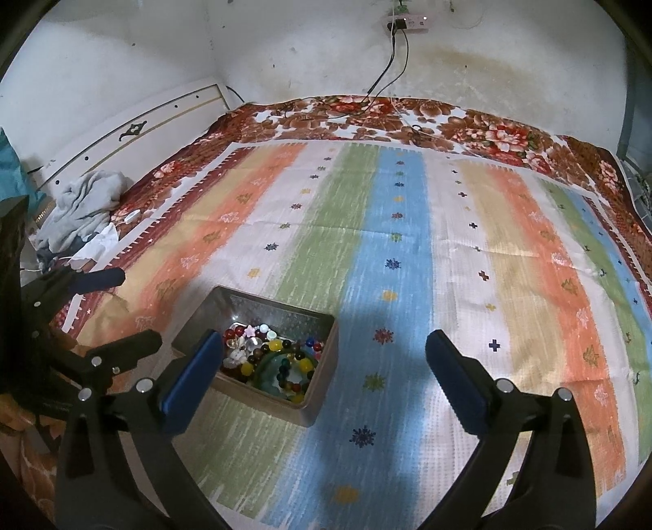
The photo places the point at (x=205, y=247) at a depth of 40.9 cm.
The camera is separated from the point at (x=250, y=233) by 43.0 cm.
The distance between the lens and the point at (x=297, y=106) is 97.8 cm.
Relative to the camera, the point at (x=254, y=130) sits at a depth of 87.2 cm.
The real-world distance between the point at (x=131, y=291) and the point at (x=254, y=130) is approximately 79.0 cm.
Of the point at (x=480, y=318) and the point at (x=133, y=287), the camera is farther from the point at (x=133, y=287).
